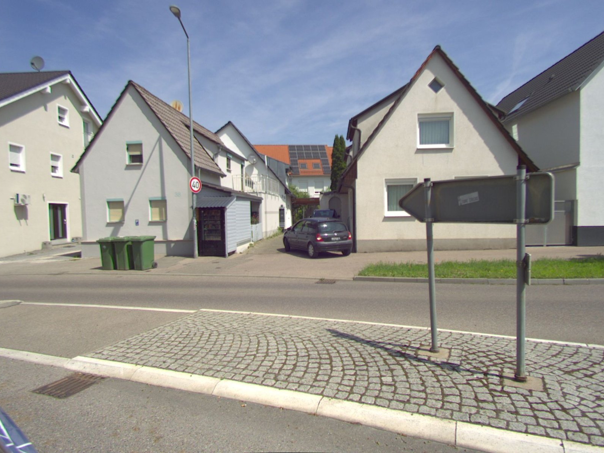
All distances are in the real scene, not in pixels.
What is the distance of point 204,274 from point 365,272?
15.6 ft

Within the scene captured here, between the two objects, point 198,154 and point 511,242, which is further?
point 198,154

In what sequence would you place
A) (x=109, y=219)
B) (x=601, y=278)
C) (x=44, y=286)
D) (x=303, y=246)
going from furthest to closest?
(x=109, y=219) → (x=303, y=246) → (x=44, y=286) → (x=601, y=278)

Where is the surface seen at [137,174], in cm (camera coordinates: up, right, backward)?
(212, -686, -1549)

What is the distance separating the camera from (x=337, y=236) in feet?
44.8

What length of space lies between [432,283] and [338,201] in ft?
58.6

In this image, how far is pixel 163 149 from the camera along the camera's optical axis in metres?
15.4

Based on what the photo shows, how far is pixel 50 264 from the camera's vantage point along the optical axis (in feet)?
49.1

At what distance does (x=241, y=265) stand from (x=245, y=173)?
50.0 feet

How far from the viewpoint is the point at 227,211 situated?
46.6 feet

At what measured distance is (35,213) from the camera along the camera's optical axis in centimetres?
1885

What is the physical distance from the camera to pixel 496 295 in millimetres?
7011

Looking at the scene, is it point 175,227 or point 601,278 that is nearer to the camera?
point 601,278

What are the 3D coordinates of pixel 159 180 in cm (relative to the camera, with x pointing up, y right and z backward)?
(185, -593, -1543)

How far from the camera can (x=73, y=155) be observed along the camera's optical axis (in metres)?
22.1

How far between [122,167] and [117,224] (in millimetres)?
2337

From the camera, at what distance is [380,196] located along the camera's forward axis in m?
14.8

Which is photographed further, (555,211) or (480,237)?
(480,237)

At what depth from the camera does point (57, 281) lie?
35.8ft

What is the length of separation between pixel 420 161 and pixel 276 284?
333 inches

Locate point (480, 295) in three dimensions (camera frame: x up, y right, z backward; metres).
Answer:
(-1.28, 3.40, -7.27)

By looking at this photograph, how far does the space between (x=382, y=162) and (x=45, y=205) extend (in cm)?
1748

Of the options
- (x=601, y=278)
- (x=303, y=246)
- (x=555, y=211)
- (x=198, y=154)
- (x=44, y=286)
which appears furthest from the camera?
(x=198, y=154)
